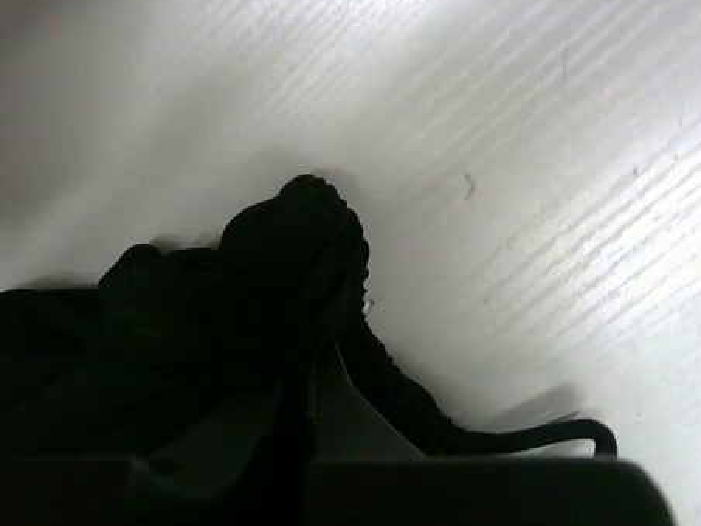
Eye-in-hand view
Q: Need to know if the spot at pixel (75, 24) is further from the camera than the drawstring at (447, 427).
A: No.
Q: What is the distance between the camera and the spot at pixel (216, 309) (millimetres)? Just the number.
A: 137
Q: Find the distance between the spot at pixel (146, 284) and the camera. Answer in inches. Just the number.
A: 5.6
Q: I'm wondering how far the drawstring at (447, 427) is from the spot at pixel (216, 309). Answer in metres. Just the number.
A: 0.067
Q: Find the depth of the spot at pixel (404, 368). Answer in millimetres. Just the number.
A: 158
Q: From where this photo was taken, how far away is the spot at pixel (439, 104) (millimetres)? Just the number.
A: 136
